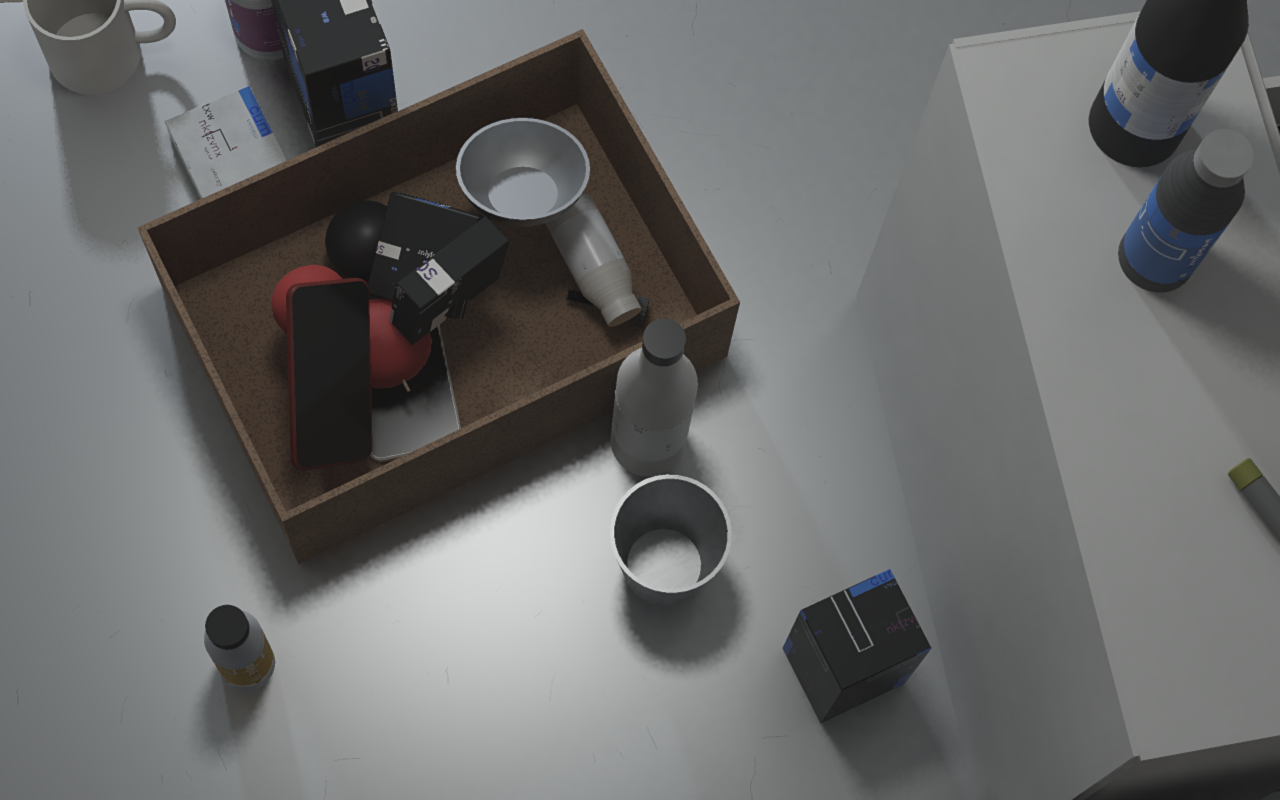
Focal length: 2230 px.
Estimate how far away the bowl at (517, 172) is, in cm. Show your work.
True size ≈ 10.3 cm
Edge pixels: (456, 172), (589, 172)
Size in the image = 589 − 456 = 133 px
Distance from the camera = focal length × true size ÷ size in the image = 2230 × 10.3 ÷ 133 = 172.7 cm
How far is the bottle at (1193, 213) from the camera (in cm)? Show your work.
True size ≈ 4.6 cm
Edge pixels: (1155, 186), (1221, 233)
Size in the image = √((1221 − 1155)² + (233 − 186)²) = 81 px
Distance from the camera = focal length × true size ÷ size in the image = 2230 × 4.6 ÷ 81 = 126.6 cm
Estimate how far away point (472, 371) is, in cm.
178.9
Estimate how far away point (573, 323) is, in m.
1.807
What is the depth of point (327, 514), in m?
1.658
